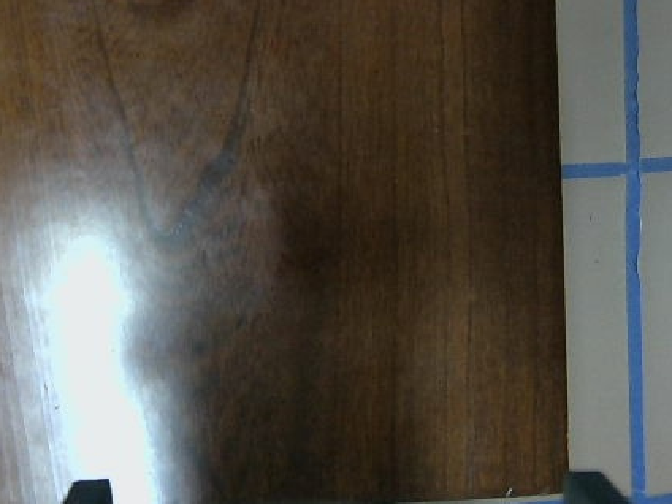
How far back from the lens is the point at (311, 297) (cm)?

approximately 29.7 cm

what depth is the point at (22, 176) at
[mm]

approximately 282 mm

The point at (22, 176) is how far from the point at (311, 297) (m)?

approximately 0.124 m

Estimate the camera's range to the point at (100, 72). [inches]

approximately 11.0 in

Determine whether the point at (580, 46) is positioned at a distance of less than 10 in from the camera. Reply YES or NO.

NO

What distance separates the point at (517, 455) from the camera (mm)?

approximately 312 mm

